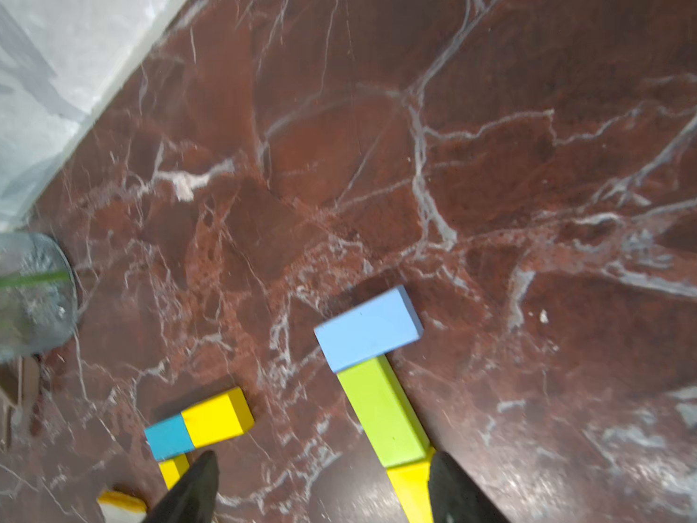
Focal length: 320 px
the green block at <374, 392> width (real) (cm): 3.2
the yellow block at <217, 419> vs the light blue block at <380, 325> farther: yellow block
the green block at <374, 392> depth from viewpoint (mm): 191
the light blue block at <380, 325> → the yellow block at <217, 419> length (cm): 15.7
